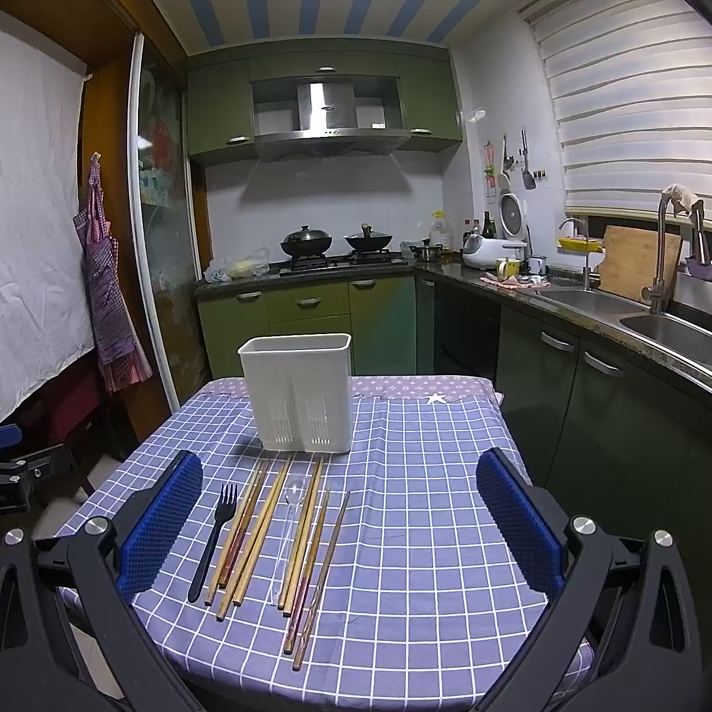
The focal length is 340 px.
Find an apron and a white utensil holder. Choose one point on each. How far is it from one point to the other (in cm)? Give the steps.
Apron: pixel (111, 307), depth ≈ 115.4 cm
White utensil holder: pixel (298, 394), depth ≈ 43.5 cm
Gap across the image ≈ 91.1 cm
Depth gap = 115.4 − 43.5 = 71.9 cm
Distance = √(gap across the image² + depth gap²) = √(91.1² + 71.9²) = 116.1 cm
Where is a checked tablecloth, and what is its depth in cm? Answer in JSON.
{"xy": [420, 521], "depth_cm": 33.3}
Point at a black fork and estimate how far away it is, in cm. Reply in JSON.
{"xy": [213, 540], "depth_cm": 32.3}
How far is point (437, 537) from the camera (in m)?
0.31
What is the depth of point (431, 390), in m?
0.62
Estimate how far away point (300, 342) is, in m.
0.47
